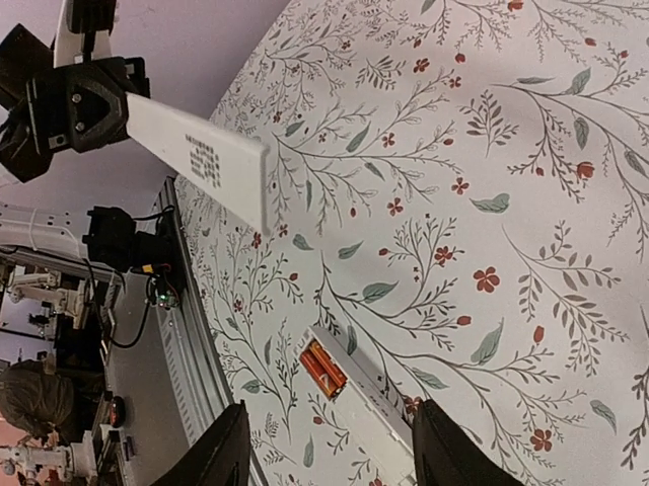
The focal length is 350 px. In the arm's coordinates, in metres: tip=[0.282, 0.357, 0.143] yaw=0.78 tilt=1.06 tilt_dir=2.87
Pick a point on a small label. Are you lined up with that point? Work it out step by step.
Small label: pixel (204, 157)
Where the gripper would land if lowered straight down: (475, 391)
Gap right in the picture ~ -0.021 m
Gap up in the picture ~ 0.084 m
Picture right, in the arm's axes = (cos(yaw), sin(yaw)) = (cos(0.78), sin(0.78)) = (0.711, 0.703)
Picture up, in the arm's axes = (-sin(yaw), cos(yaw)) = (-0.703, 0.711)
Move = gap right * picture right + gap up * picture up = -0.021 * (0.711, 0.703) + 0.084 * (-0.703, 0.711) = (-0.074, 0.045) m
Goal = tip + move = (0.282, 0.357) + (-0.074, 0.045) = (0.208, 0.402) m
Distance to move = sqrt((-0.074)**2 + 0.045**2) = 0.087 m
Lined up (within 0.02 m)? 0.087 >= 0.02, so no
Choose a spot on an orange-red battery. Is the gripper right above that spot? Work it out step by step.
Orange-red battery: pixel (335, 372)
Where the gripper would land if lowered straight down: (475, 391)
Gap right in the picture ~ -0.094 m
Gap up in the picture ~ 0.021 m
Picture right, in the arm's axes = (cos(yaw), sin(yaw)) = (cos(0.78), sin(0.78)) = (0.711, 0.703)
Picture up, in the arm's axes = (-sin(yaw), cos(yaw)) = (-0.703, 0.711)
Move = gap right * picture right + gap up * picture up = -0.094 * (0.711, 0.703) + 0.021 * (-0.703, 0.711) = (-0.082, -0.051) m
Goal = tip + move = (0.282, 0.357) + (-0.082, -0.051) = (0.200, 0.306) m
Distance to move = sqrt((-0.082)**2 + (-0.051)**2) = 0.097 m
Lined up (within 0.02 m)? 0.097 >= 0.02, so no
